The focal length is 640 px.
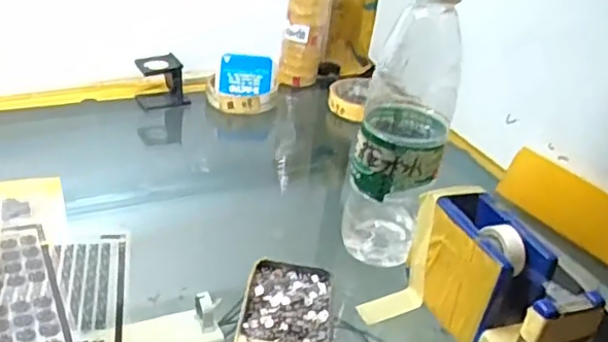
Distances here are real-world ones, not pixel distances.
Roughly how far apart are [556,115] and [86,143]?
51.8 centimetres

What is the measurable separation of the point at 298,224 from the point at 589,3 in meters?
0.465

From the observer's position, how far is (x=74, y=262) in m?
0.467

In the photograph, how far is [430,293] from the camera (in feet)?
1.542

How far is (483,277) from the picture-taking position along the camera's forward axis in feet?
1.361

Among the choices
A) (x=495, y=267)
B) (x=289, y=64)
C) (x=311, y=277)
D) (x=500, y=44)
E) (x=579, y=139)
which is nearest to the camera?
(x=495, y=267)

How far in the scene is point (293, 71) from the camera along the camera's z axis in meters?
0.827

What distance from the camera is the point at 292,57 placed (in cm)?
82.3

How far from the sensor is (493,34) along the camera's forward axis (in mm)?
676

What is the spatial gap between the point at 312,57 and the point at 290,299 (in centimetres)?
44.4

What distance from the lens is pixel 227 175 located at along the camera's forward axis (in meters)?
0.905

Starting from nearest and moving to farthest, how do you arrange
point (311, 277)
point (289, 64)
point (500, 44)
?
point (311, 277) → point (500, 44) → point (289, 64)

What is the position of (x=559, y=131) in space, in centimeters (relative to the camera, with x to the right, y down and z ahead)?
(24.1, -3.7, 62.6)

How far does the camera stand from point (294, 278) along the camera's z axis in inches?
18.47

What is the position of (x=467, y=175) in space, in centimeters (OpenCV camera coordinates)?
(17.4, 0.5, 69.7)

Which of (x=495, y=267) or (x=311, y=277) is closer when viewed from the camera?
(x=495, y=267)

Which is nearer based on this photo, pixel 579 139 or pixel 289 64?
pixel 579 139

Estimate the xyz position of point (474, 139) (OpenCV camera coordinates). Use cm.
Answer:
(18.6, -3.4, 71.7)

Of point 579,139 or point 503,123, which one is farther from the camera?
point 503,123

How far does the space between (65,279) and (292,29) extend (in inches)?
18.00

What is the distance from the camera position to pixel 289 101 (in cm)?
84.5

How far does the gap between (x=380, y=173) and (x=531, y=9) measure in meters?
0.278

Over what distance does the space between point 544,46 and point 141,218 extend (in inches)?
20.44
